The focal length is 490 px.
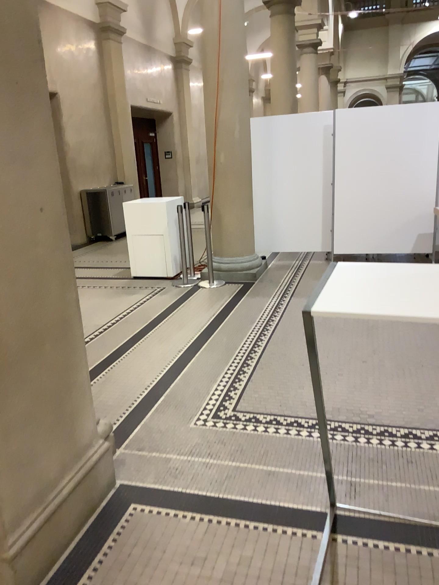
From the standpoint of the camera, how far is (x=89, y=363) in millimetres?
3730

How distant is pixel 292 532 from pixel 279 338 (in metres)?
2.14

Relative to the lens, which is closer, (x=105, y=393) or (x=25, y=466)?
(x=25, y=466)

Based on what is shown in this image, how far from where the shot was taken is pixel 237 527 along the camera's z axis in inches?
79.9

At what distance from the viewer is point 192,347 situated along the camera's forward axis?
3955 millimetres

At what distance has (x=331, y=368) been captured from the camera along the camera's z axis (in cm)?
344

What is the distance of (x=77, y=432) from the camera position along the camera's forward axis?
2.12 m

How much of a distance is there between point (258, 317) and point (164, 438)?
201cm

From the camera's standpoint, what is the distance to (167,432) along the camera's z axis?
279cm

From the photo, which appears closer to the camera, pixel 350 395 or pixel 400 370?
pixel 350 395

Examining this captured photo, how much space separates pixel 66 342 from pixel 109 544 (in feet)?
2.76

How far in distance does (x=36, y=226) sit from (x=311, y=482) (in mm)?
1661

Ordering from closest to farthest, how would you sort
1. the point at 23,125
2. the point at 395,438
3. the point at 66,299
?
the point at 23,125 → the point at 66,299 → the point at 395,438

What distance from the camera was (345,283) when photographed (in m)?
1.56

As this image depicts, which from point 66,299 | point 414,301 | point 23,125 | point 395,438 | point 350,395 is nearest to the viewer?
point 414,301

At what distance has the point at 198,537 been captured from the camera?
6.56ft

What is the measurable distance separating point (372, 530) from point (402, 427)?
2.76 ft

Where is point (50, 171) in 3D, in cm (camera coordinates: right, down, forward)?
(-65, -44, 189)

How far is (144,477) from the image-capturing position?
239 centimetres

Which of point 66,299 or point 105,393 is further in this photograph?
point 105,393

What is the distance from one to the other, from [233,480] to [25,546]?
963 mm

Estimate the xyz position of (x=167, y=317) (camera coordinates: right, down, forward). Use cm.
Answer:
(-50, 31, 471)

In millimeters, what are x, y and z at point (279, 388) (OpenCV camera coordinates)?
(397, 673, 3197)
